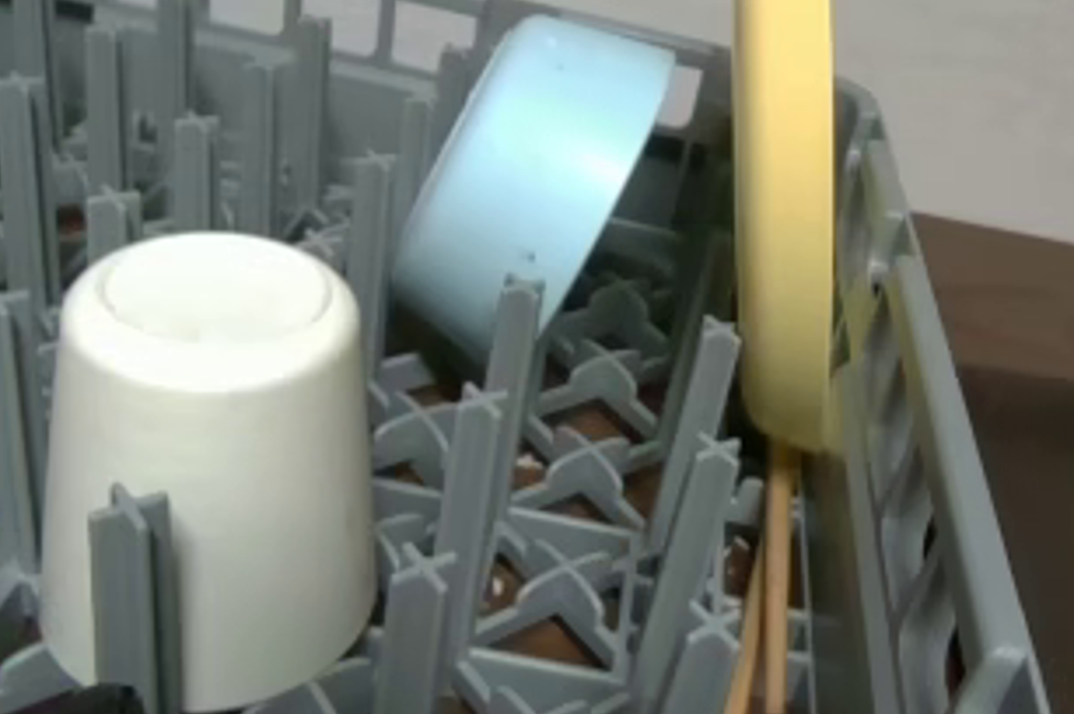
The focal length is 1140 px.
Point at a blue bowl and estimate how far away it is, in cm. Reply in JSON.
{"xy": [554, 124], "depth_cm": 31.3}
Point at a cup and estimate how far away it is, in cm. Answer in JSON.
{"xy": [211, 351], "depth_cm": 21.3}
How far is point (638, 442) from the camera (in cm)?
38.8
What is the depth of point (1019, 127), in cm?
60.4
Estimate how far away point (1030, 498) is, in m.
0.425
